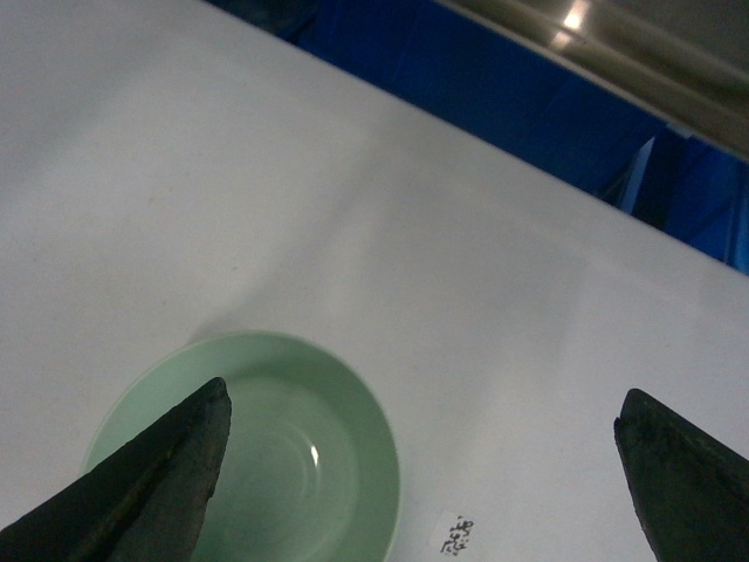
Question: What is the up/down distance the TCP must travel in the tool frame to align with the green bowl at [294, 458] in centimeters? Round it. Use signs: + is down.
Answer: 11

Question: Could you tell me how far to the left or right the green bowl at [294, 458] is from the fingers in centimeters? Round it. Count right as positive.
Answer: -5

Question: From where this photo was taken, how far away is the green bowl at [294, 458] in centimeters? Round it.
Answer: 23

